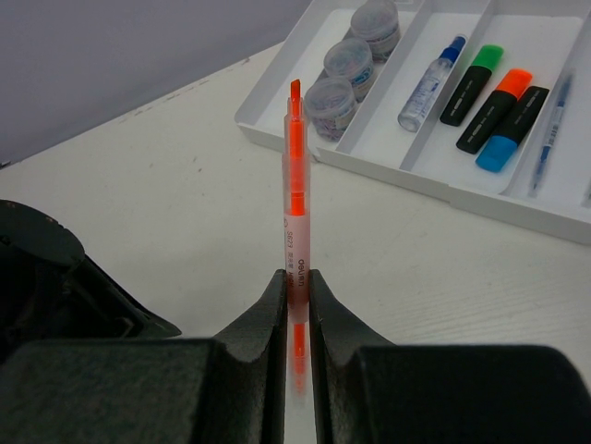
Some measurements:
the pots at <351, 59> camera range (centimetres) = 44.4
lens-to-white tray at <406, 173> distance (centimetres) = 36.6
the orange pen at <295, 200> distance from viewpoint (centimetres) = 12.5
camera-to-point <439, 46> distance (centimetres) = 45.9
depth to point <562, 240> (centimetres) = 32.0
